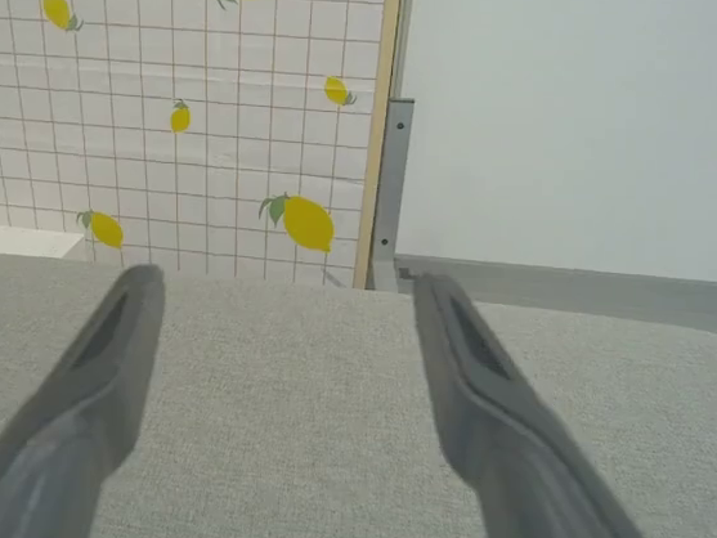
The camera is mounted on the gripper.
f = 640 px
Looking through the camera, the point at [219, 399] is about 36.0 cm away.
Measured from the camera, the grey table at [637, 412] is 40.8 cm away.
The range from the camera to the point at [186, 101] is 91.2 cm.
